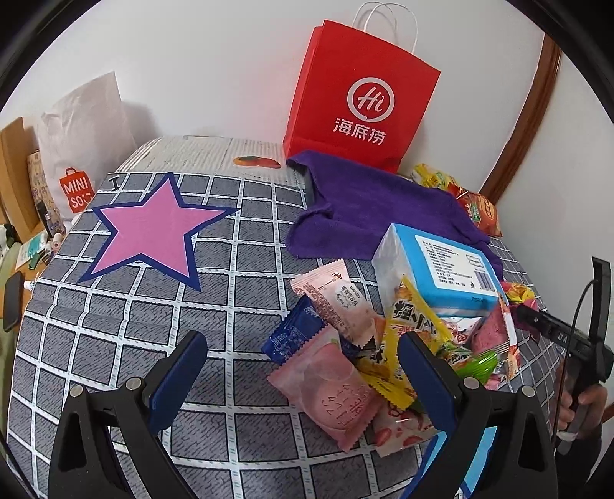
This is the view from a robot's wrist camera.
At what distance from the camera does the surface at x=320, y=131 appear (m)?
0.352
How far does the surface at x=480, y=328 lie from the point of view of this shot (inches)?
6.8
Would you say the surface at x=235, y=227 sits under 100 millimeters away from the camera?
no
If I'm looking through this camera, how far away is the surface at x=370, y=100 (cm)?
30.7
